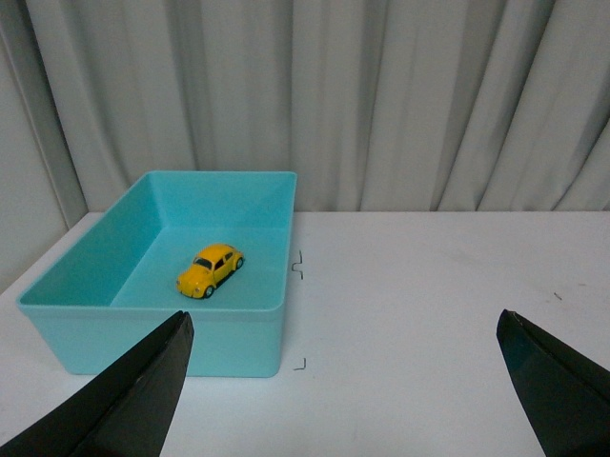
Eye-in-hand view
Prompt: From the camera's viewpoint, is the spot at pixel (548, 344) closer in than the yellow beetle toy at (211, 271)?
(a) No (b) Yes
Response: b

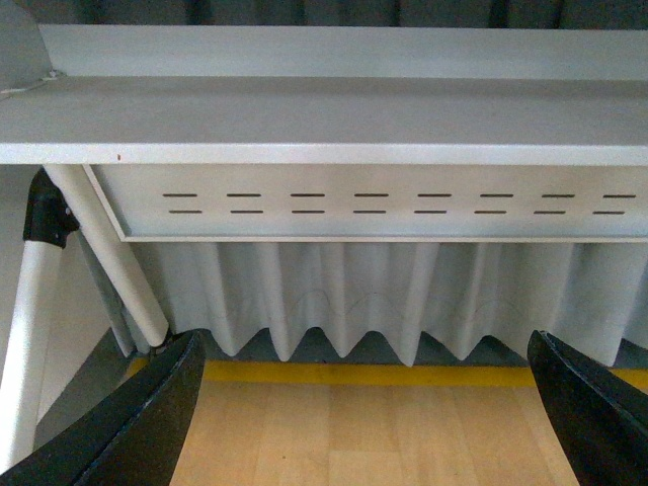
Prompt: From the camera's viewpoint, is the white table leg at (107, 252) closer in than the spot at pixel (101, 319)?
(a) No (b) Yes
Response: b

